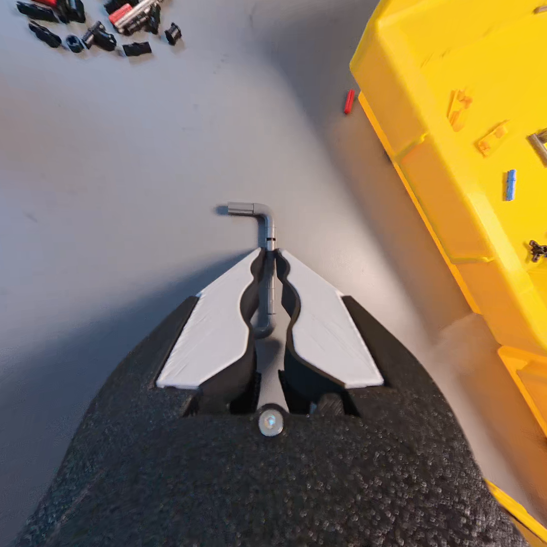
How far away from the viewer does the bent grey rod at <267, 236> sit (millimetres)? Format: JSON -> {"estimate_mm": 150}
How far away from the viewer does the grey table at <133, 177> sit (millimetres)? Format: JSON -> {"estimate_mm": 143}
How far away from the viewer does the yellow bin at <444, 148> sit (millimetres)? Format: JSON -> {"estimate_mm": 120}
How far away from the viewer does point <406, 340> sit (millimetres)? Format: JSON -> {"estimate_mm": 170}
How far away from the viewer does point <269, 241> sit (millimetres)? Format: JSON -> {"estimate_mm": 151}
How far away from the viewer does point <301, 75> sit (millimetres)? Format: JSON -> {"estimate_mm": 164}
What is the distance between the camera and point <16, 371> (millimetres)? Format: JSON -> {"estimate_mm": 129}
